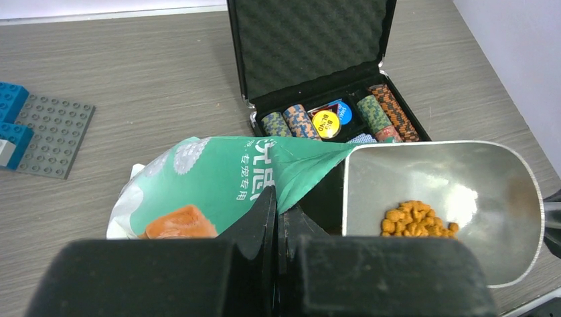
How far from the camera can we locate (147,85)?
0.512 meters

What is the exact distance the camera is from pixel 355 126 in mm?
548

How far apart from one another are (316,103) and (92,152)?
15.16 inches

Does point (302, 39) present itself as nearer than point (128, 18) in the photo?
Yes

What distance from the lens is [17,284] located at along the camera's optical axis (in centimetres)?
37.5

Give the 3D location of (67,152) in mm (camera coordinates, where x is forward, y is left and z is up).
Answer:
(438, 325, 9)

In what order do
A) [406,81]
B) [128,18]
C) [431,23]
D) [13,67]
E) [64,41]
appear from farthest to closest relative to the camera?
[431,23] → [406,81] → [128,18] → [64,41] → [13,67]

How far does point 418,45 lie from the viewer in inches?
26.86

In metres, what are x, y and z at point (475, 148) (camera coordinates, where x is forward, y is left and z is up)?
(0.170, -0.116, 0.006)

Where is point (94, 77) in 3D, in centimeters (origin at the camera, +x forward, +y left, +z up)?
(49.8, 32.3, 14.0)

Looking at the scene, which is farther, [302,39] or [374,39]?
[374,39]

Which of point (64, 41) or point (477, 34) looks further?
point (477, 34)

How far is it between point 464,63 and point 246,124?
22.12 inches

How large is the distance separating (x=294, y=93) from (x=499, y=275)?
411mm

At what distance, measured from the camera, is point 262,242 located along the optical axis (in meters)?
0.079

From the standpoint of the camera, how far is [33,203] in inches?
16.23

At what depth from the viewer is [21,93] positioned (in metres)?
0.441

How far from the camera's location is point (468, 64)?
0.695 meters

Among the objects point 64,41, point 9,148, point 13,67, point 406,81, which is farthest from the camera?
point 406,81

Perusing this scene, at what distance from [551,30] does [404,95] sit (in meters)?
0.334

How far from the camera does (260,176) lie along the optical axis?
176 mm

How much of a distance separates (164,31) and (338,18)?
13.09 inches

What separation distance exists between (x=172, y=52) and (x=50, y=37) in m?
0.207
